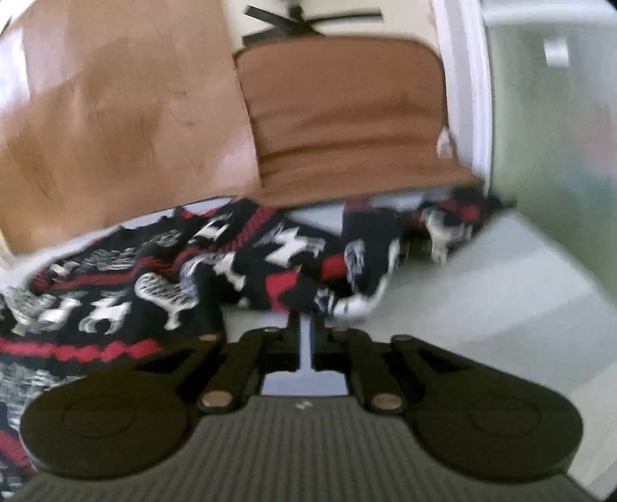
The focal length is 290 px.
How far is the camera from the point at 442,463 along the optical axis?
3.7 centimetres

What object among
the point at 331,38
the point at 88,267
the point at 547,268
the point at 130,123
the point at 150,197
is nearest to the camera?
the point at 547,268

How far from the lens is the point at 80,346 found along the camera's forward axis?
0.527 feet

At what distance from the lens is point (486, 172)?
14.86 inches

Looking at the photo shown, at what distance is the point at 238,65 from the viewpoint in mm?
340

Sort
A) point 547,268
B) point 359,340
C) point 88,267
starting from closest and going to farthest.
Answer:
point 359,340
point 547,268
point 88,267

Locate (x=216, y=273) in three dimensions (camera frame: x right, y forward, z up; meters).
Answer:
(-0.066, 0.200, -0.015)

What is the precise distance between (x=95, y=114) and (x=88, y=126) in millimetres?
29

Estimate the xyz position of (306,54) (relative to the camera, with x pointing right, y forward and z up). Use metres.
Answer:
(-0.001, 0.330, 0.275)

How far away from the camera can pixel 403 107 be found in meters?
0.36

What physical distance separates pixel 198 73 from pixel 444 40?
1.245 ft

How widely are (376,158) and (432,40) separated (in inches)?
8.71

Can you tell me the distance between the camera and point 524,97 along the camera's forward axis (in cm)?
28.0

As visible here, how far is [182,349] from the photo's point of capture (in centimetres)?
7.7

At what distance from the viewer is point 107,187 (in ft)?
1.45

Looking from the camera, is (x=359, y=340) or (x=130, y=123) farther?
(x=130, y=123)

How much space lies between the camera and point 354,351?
81mm

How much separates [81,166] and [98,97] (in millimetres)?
146

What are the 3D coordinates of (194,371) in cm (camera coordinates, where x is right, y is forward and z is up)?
(-3.0, 6.8, -3.1)

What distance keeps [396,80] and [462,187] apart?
18.5 centimetres

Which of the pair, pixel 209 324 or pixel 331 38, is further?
pixel 331 38

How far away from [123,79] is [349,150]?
0.39 meters

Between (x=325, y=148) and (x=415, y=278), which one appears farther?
(x=325, y=148)
